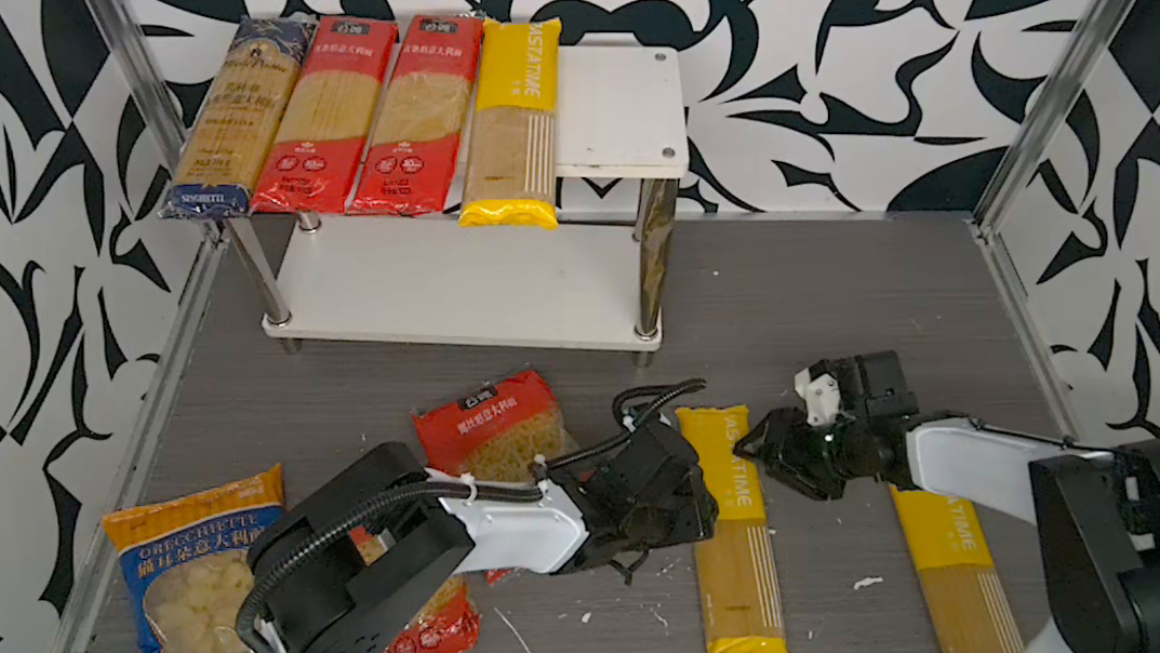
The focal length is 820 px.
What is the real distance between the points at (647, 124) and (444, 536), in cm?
49.7
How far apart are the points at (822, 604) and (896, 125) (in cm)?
67.8
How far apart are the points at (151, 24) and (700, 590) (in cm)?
94.7
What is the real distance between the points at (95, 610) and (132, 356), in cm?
32.4
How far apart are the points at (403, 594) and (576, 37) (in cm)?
78.0
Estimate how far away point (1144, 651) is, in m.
0.470
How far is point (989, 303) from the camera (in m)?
1.181
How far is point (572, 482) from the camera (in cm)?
71.3
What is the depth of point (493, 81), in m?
0.854
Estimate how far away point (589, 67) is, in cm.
90.1
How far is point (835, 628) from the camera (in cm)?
85.8
